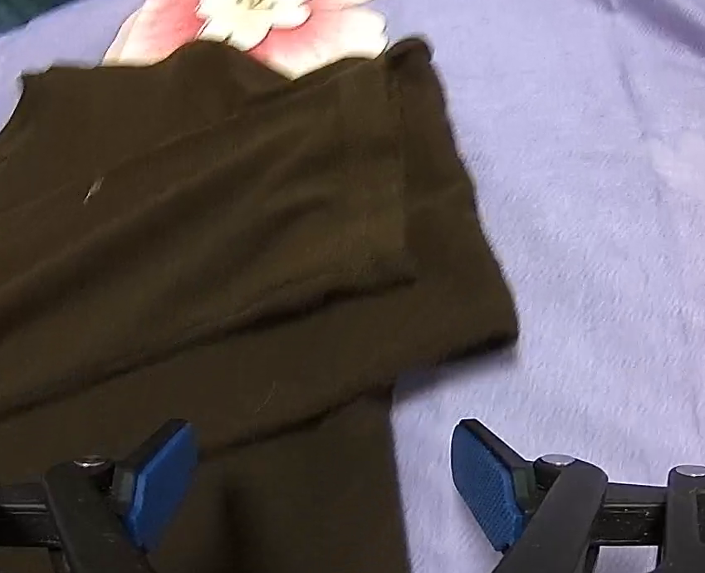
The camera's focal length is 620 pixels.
Estimate depth: the lilac flowered bedspread at (638, 143).
Answer: 20.2 centimeters
please estimate depth for the dark brown garment at (106, 234)
Answer: 22.4 centimeters
Depth estimate for the spot at pixel (389, 53), please.
Answer: 22.8 centimeters
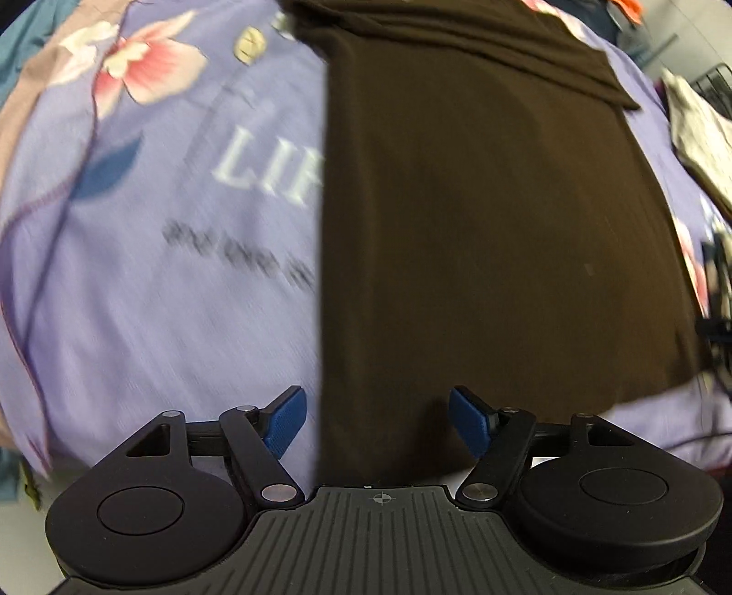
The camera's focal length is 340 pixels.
Estimate depth: the brown shirt at (481, 219).
Answer: 19.4 centimeters
please estimate depth for the purple floral sheet at (151, 284)
Answer: 13.9 centimeters
Depth estimate for the spot at pixel (461, 165), please.
Answer: 19.9 centimeters
